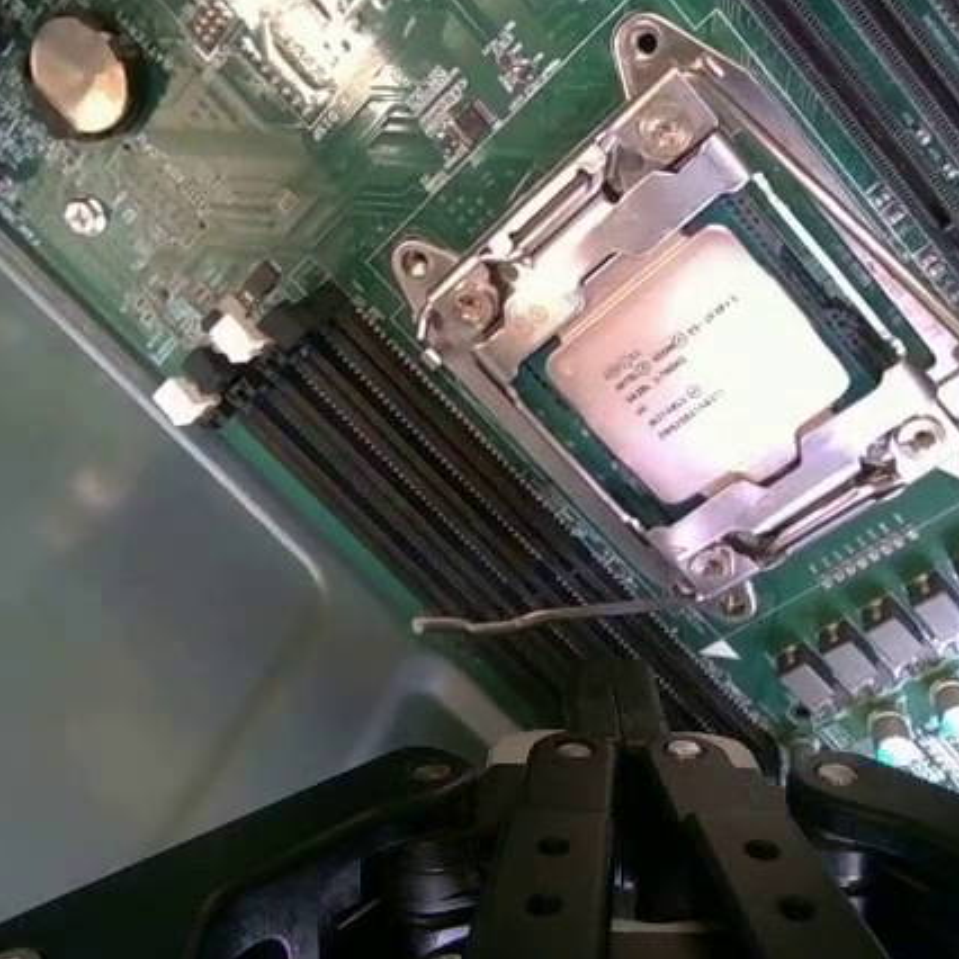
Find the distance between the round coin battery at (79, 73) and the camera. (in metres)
Its depth is about 0.159 metres.
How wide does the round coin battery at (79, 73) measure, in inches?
It's about 0.8 inches across.
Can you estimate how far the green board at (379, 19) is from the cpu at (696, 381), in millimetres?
My estimate is 82 millimetres.
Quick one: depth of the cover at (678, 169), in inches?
That's 5.6 inches.
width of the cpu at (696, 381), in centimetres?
I'd say 4.2 centimetres.
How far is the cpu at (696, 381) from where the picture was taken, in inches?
6.2 inches, roughly.
